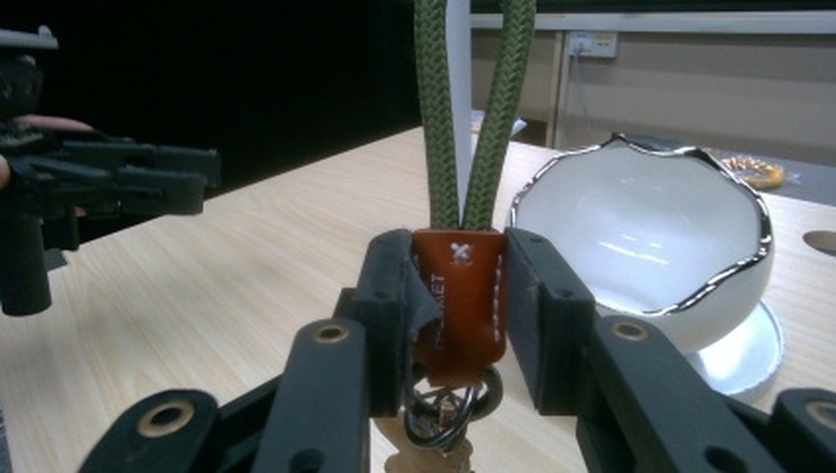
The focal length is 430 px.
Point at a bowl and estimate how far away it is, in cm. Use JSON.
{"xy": [651, 219], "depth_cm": 27.3}
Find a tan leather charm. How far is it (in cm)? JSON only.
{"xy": [460, 255], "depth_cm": 8.6}
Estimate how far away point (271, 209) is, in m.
0.473
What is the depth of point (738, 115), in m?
1.326
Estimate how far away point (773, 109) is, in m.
1.259
